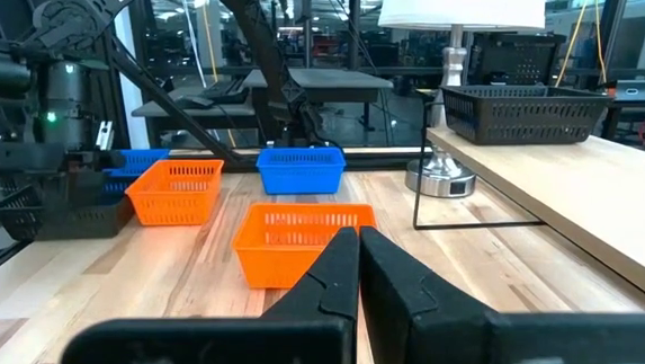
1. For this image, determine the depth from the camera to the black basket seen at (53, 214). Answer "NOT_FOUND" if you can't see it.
47.2 centimeters
